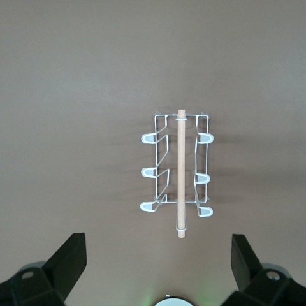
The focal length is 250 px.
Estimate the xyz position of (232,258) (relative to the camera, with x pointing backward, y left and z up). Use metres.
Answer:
(-0.145, -0.049, -0.064)

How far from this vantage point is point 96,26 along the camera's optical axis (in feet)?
1.991

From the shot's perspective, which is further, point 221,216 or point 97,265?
point 97,265

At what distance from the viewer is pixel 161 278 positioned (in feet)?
2.315

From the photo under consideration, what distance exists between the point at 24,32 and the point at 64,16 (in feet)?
0.357

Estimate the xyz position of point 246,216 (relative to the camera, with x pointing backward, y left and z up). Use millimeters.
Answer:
(-642, -251, -171)

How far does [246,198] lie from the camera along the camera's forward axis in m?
0.633

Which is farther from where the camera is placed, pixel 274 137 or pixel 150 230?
pixel 150 230

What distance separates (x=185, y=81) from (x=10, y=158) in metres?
0.507

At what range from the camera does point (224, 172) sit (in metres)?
0.628

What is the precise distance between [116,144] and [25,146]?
0.807 feet

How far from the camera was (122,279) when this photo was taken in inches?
28.38

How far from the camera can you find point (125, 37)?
60.2 centimetres

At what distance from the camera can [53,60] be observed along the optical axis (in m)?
0.634

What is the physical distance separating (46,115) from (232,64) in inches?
19.12

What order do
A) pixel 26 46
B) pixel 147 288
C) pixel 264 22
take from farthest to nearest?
pixel 147 288
pixel 26 46
pixel 264 22

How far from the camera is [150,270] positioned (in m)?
0.705
